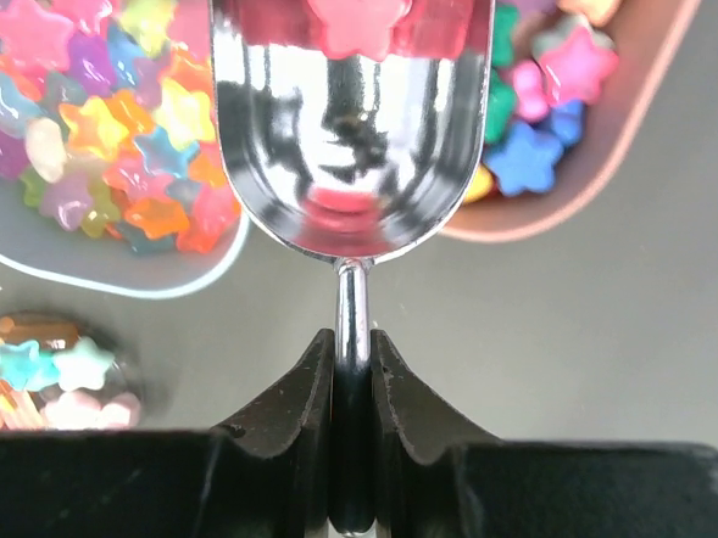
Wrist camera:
Input: Does the pale-rimmed tray at column 184, row 282 lie farther from the camera than the salmon tray at column 621, row 124? Answer in JSON.
Output: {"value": true}
Input: What's the depth of the candies at column 110, row 124 in this frame? Answer in m. Roughly is fine. Answer in JSON.
Output: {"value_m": 0.16}
Input: Is the separation between the scoop at column 349, row 136 and the camera under 0.06 m? Answer in JSON.
Output: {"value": false}
Input: Depth estimate for point column 483, row 335, please. Answer in m. Roughly is fine. Answer in JSON.
Output: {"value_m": 0.22}
Input: Need to know if point column 315, row 88 is further from the camera than point column 474, row 453. Answer in JSON.
Output: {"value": true}
